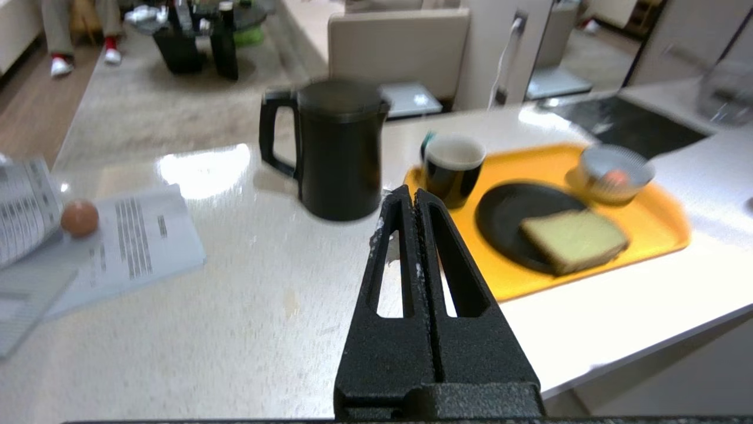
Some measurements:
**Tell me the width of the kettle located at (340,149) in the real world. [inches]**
7.2 in

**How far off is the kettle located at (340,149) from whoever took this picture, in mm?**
517 mm

